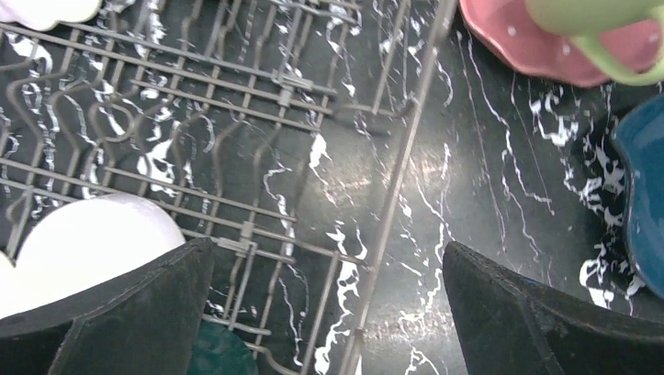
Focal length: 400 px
Where along the depth axis is point (119, 328), counting from the camera?
85 mm.
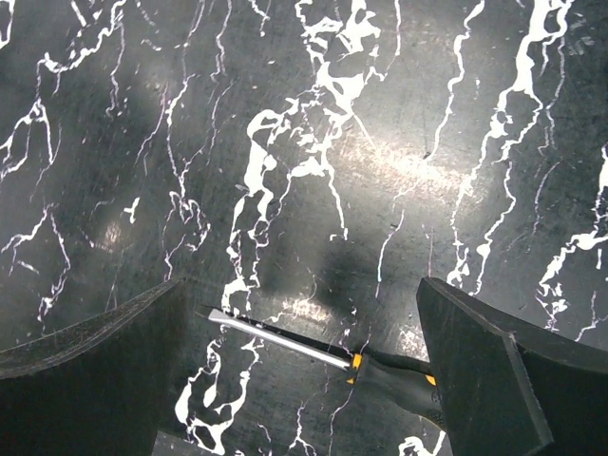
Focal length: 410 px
Where along the depth axis is point (423, 172), counting from the camera?
239 mm.
